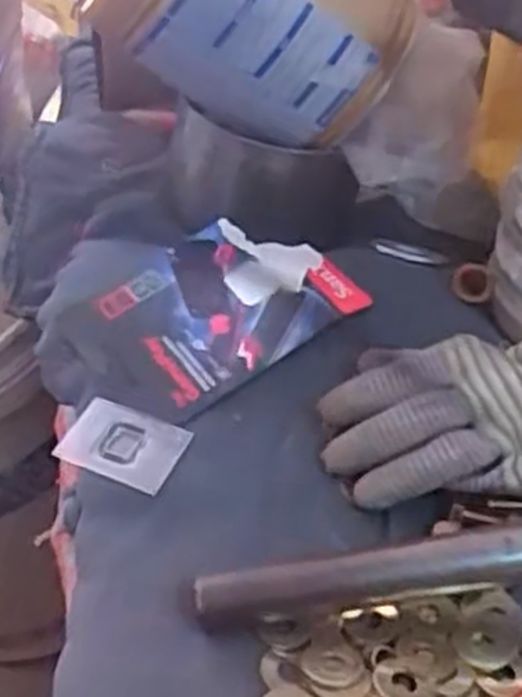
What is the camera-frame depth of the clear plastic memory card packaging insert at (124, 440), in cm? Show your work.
Opposite edges: (67, 427), (176, 467)
Real size across the view ≈ 5.9 cm
Apparent size = sqrt((176 - 67)^2 + (467 - 427)^2) = 116 px
Focal length ≈ 950 px
Distance = focal length * real size / apparent size = 950 * 5.9 / 116 = 48.3 cm
